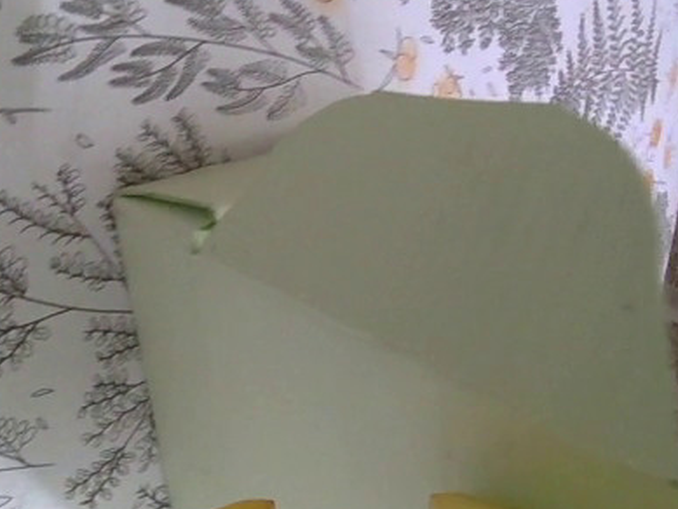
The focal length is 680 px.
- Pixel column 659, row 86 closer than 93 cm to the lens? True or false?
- True.
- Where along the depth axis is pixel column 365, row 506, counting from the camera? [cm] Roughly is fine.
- 11 cm.
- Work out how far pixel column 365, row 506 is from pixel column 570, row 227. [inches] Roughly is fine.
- 2 in.
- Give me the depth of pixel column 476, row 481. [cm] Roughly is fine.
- 9 cm.
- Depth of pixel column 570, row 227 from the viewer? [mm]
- 91 mm.
